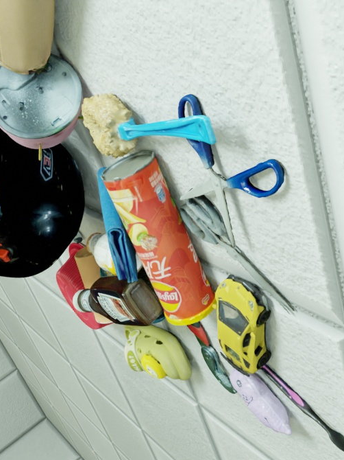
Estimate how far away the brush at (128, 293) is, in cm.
99.0
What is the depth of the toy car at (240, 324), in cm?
76.6
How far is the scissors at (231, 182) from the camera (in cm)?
62.9
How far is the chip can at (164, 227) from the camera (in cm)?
77.5
